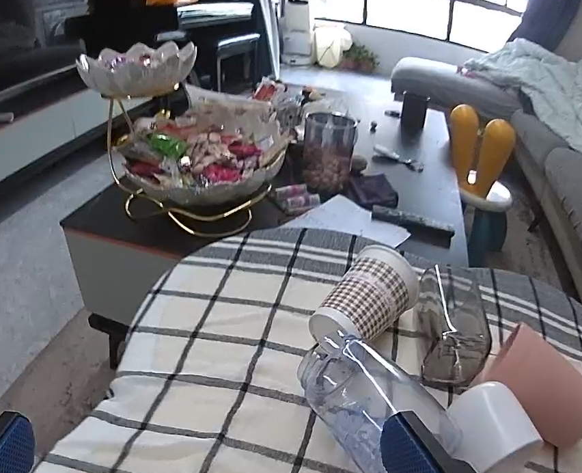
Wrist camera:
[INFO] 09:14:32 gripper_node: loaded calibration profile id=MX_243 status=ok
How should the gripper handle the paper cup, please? Please grip it gently around its side, as squeezing too hard could crush it.
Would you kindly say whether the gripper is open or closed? The gripper appears to be open, with its two dark blue tips apart at the bottom of the view.
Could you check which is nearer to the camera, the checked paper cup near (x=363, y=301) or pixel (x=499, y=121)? checked paper cup near (x=363, y=301)
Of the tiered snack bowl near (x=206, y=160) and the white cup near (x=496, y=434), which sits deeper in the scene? tiered snack bowl
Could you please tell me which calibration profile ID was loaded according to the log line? The profile ID is MX_243.
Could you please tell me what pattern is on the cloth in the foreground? It has a plaid pattern of dark lines crossing over a pale background.
